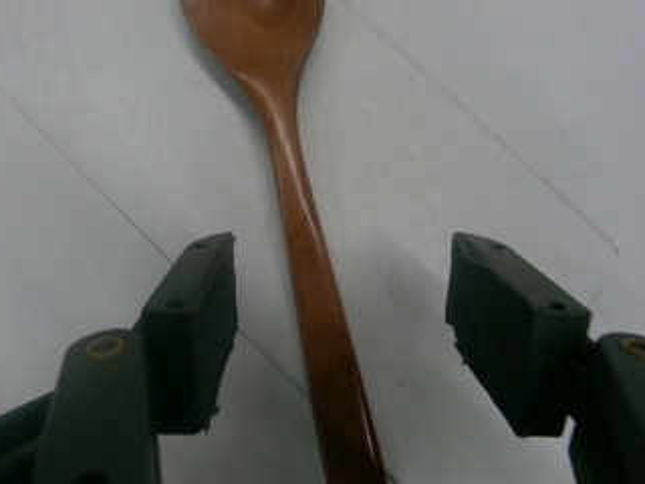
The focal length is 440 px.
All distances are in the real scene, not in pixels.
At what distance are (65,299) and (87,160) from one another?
0.043 meters

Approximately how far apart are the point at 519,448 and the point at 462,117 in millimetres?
99

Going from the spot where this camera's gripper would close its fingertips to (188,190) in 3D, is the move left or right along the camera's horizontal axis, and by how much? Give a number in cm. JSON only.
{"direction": "left", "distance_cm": 4.4}

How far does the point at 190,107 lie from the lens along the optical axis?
0.131 meters

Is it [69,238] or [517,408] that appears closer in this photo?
[517,408]

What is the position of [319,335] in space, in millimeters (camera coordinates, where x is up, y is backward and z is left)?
(-25, -115, 1)

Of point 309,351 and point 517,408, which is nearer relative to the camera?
point 517,408

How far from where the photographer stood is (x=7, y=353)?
0.418 ft

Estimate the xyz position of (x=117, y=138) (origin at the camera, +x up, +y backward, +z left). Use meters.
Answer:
(0.032, -0.130, 0.062)

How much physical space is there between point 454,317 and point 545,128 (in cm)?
7.4

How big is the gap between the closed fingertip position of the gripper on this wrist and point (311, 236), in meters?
0.014

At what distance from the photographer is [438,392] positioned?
0.428ft

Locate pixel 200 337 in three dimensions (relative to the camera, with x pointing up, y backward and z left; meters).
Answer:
(-0.015, -0.070, 0.020)

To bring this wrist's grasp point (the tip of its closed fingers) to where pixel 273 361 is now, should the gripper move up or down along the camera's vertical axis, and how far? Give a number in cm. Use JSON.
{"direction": "down", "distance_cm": 2.9}

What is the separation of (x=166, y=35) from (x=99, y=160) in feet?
0.142

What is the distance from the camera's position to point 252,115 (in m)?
0.131

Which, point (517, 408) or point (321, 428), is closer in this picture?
point (517, 408)

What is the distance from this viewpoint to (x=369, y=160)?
0.432ft

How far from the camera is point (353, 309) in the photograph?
13.0 centimetres

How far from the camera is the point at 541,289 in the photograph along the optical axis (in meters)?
0.074

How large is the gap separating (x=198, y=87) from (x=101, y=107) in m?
0.030

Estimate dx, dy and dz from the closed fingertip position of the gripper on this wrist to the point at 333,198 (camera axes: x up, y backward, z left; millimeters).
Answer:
(19, -18, 1)

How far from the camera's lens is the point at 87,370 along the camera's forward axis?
60 mm

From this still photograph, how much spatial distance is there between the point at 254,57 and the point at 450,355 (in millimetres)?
102

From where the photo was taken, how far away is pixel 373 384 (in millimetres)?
130
